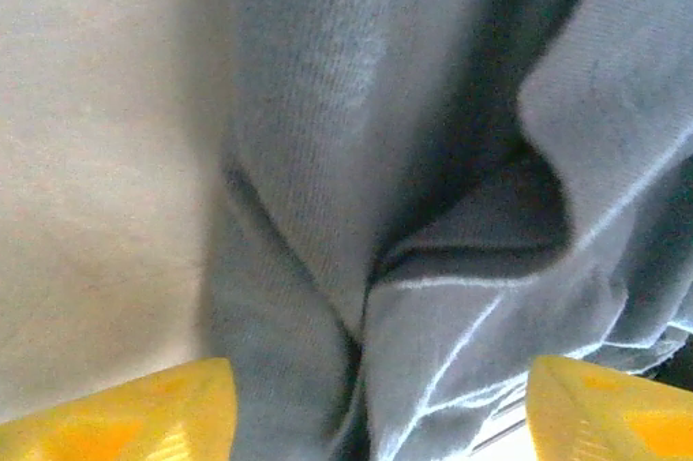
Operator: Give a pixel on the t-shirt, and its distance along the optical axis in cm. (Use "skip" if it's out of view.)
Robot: (397, 194), 8.3 cm
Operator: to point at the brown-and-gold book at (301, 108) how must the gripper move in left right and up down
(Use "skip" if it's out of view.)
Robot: skip
